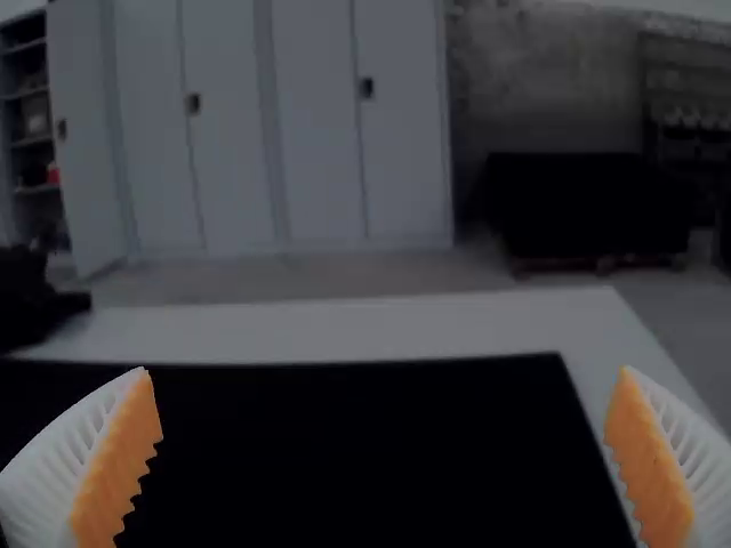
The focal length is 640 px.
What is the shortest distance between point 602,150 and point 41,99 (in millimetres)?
3557

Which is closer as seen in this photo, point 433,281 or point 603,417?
point 603,417

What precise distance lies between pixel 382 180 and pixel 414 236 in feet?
1.187

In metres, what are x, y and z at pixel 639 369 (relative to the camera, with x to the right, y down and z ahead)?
(0.381, 0.120, 0.831)

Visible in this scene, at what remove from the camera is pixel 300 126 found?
10.747 feet

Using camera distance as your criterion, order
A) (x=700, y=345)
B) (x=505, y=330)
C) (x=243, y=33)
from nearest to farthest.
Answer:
1. (x=505, y=330)
2. (x=700, y=345)
3. (x=243, y=33)

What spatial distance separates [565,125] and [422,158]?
0.984m

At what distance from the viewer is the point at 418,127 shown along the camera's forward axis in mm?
3267

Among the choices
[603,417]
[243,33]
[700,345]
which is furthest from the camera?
[243,33]

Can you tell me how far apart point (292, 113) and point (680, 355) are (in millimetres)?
2280

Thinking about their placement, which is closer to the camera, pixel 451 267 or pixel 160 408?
pixel 160 408

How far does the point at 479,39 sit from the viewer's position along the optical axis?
3420mm

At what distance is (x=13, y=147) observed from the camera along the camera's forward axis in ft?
11.159

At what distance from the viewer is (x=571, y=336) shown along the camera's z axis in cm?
94.8

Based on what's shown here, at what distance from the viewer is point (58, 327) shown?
1094 mm

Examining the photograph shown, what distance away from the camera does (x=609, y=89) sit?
3458 millimetres

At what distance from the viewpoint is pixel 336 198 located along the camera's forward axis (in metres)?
3.433

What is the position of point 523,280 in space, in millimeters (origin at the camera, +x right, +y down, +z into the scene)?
(736, -27, 3050)

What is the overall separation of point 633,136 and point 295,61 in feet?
6.886

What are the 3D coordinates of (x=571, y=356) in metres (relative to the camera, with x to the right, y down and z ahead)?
(0.290, 0.104, 0.884)

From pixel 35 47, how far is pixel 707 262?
4.309 m

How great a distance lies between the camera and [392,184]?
133.46 inches
